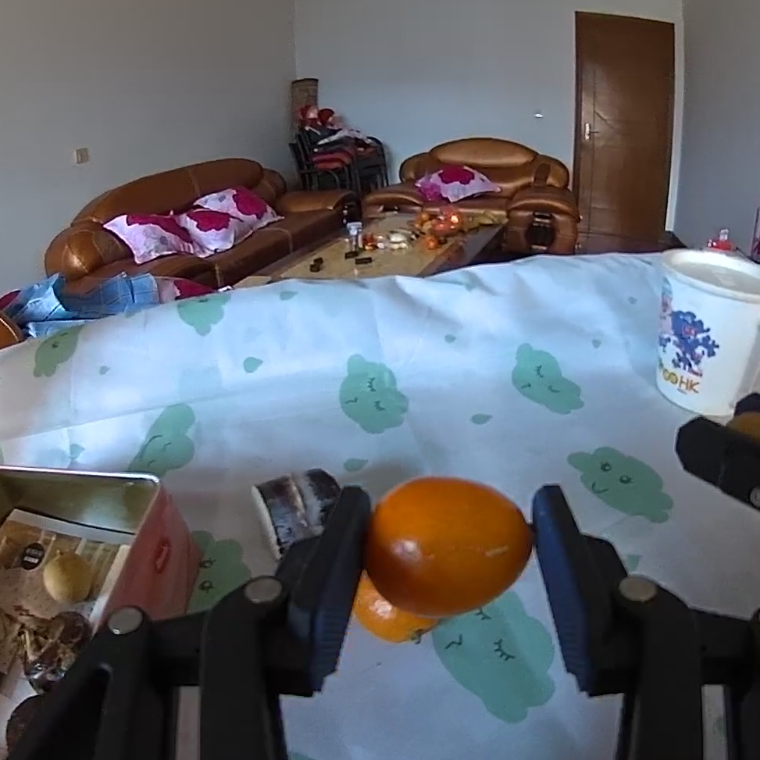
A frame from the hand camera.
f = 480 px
Operator: Using a camera frame where z increases straight out from the lens, is the z value of the orange at [445, 544] larger than that of the tangerine at [380, 618]?
Robot: no
Operator: If a fog effect that thickens with distance were added to this image, which of the orange at [445, 544] or the tangerine at [380, 618] would stay more clearly visible?
Robot: the orange
